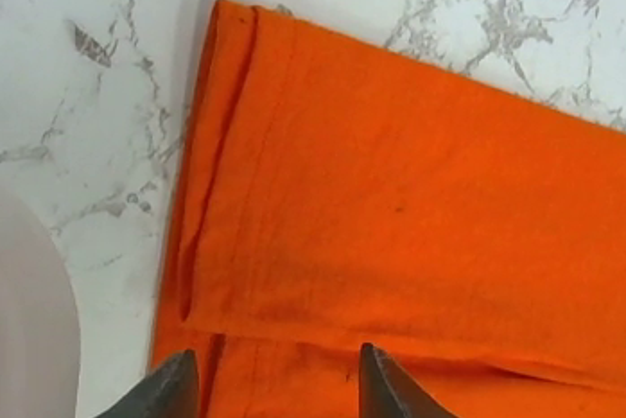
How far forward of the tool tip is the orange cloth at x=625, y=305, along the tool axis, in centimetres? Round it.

Close to 10cm.

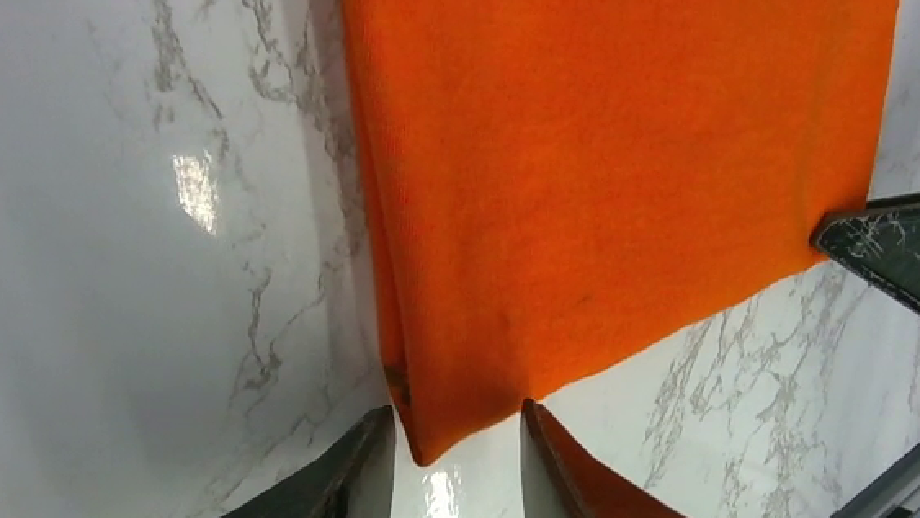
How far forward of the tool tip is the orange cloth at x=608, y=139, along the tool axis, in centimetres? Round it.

Close to 6cm.

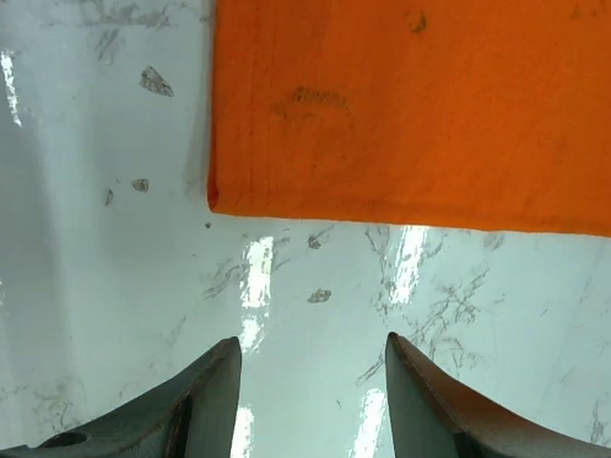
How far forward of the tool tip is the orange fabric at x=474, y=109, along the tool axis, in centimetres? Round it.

Close to 10cm.

